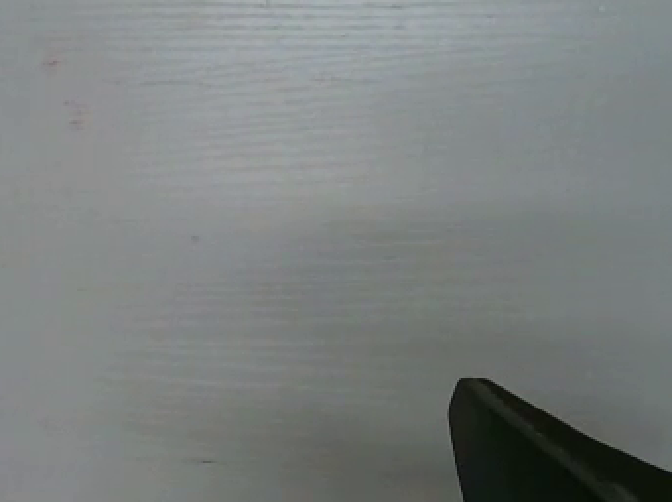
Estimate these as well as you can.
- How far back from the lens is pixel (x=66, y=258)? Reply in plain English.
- Pixel (x=66, y=258) sits 0.271 m from the camera.
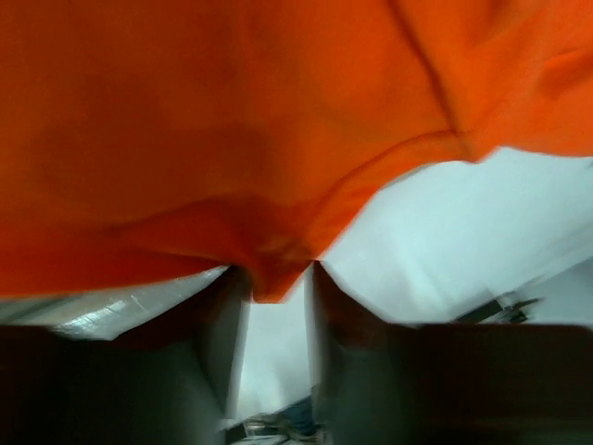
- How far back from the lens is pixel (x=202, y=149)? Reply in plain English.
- Pixel (x=202, y=149) sits 0.100 m from the camera.
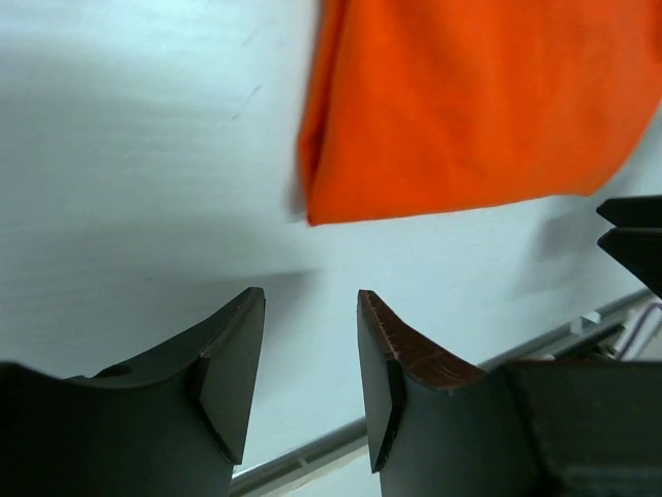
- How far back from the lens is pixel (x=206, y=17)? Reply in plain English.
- Pixel (x=206, y=17) sits 0.103 m from the camera.
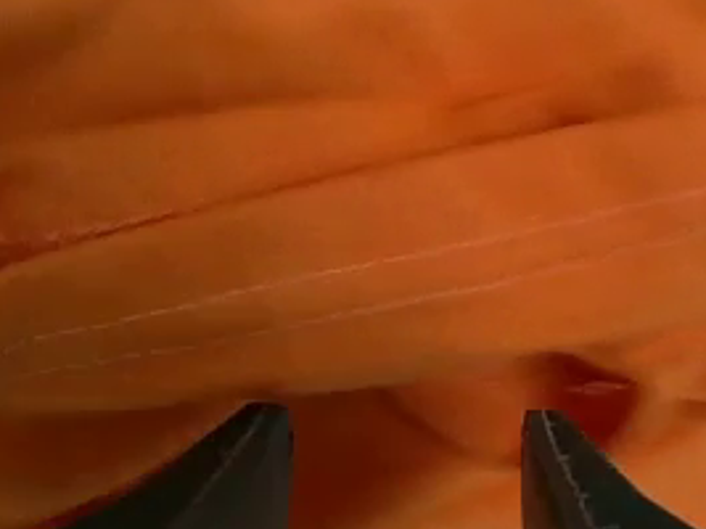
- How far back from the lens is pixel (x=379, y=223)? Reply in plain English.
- Pixel (x=379, y=223) sits 0.145 m from the camera.
